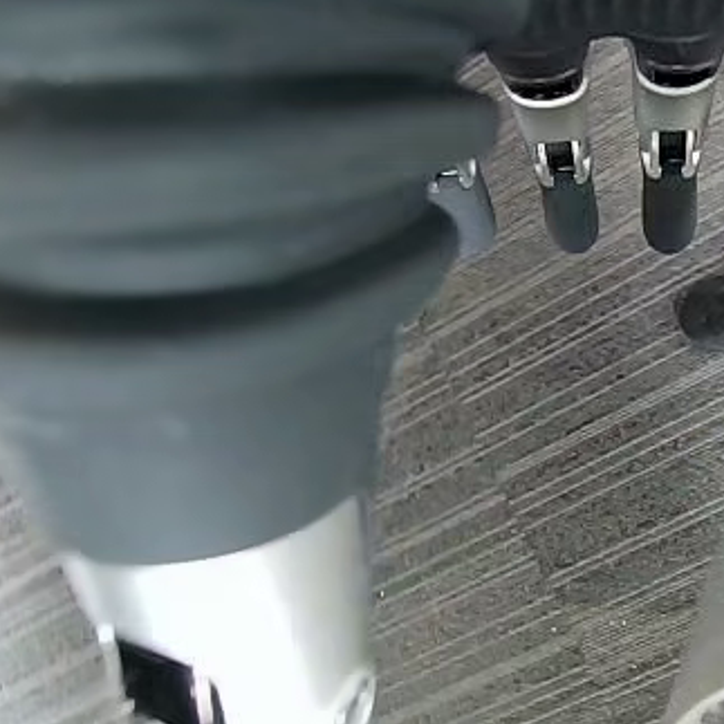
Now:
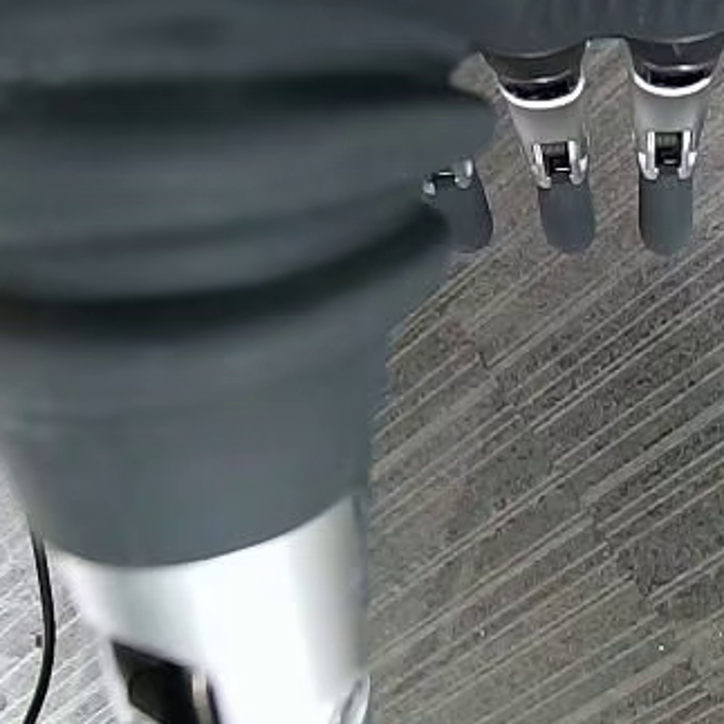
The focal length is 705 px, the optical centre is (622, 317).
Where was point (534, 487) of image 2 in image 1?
[453, 457]
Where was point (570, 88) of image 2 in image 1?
on the gripper
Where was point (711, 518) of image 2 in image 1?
[619, 510]
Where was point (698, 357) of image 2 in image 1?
[629, 353]
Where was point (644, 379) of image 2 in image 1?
[575, 367]
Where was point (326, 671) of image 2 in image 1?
on the gripper
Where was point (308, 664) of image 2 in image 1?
on the gripper
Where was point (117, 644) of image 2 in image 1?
on the gripper
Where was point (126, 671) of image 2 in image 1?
on the gripper
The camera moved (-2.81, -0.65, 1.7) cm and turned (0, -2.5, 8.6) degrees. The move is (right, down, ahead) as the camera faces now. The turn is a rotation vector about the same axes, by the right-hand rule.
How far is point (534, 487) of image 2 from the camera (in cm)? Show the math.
Same point in image 1: (453, 457)
Lens distortion: small
Corrected for the turn = (453, 457) rotated by (0, 2.5, -8.6) degrees = (508, 477)
Parallax in x = 508 - 534 = -26 px
Pixels from centre = 508 - 622 = -114 px
Depth = (focal length × move right - pixels from centre × move ahead) / parallax = (705 × (-2.81) - (-114) × 1.7) / (-26) = (-1981.05 - (-193.8)) / (-26) = -1787.25 / (-26) = 68.7 cm
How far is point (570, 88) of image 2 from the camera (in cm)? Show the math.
Same point in image 1: it moves with the camera, so can't triangulate
Estimated depth ≈ 15.1 cm
